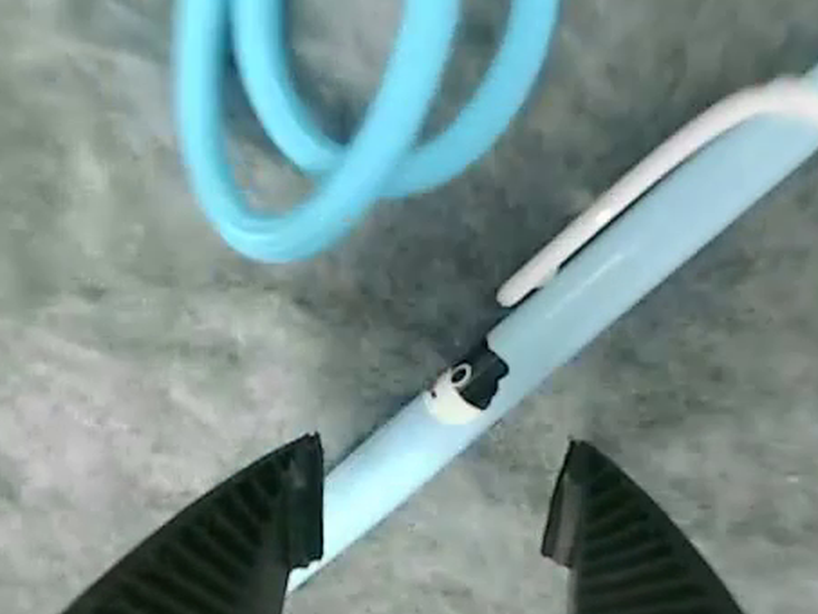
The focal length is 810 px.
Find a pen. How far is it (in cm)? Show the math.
Position in the image: (596, 286)
Edges: (546, 248), (610, 324)
Size in pixels = sqrt((610 - 546)^2 + (324 - 248)^2) = 99 px
Actual size: about 1.5 cm
Depth = focal length * actual size / size in pixels = 810 * 1.5 / 99 = 12.3 cm
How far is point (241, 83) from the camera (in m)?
0.113
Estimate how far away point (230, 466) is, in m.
0.138
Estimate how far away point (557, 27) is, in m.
0.108
